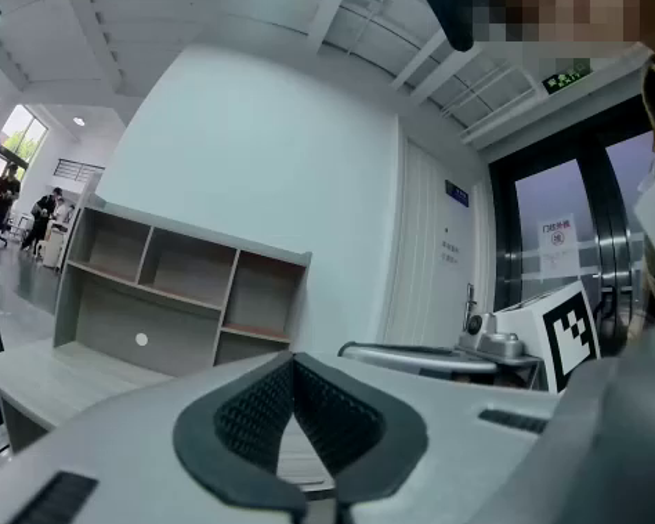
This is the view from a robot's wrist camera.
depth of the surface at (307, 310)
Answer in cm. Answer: 87.6 centimetres
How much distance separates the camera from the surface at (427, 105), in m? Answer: 1.410 metres
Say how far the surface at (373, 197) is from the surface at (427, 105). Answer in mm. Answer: 1160 millimetres
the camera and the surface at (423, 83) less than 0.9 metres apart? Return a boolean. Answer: false
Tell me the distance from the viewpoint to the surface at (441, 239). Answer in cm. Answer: 131.7 centimetres
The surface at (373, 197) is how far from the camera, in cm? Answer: 106.1 centimetres
